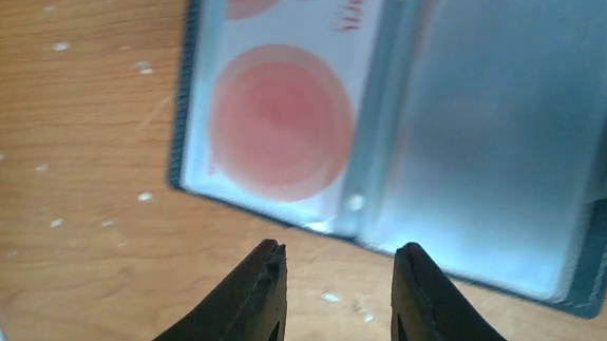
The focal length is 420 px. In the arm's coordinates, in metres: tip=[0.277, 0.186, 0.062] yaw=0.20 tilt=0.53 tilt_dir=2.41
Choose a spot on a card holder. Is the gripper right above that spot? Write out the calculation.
Card holder: at (402, 125)
Going straight down, the gripper lands at: (383, 213)
Error right in the picture ≈ 0.006 m
Error up in the picture ≈ 0.028 m
Picture right, in the arm's axes = (cos(yaw), sin(yaw)) = (cos(0.20), sin(0.20)) = (0.980, 0.199)
Picture up, in the arm's axes = (-sin(yaw), cos(yaw)) = (-0.199, 0.980)
Move = error right × picture right + error up × picture up = 0.006 × (0.980, 0.199) + 0.028 × (-0.199, 0.980) = (0.000, 0.029) m
Target = tip + move = (0.277, 0.186) + (0.000, 0.029) = (0.277, 0.215) m
Distance to move = √(0.000² + 0.029²) = 0.029 m
Lined up (within 0.02 m)? 0.029 ≥ 0.02, so no
